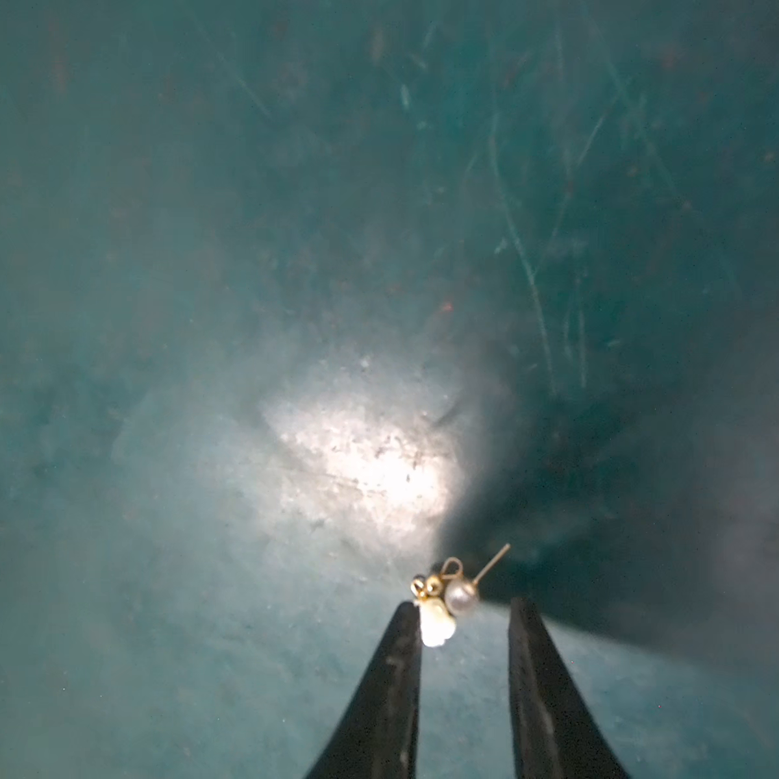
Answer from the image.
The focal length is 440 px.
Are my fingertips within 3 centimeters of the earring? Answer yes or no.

Yes.

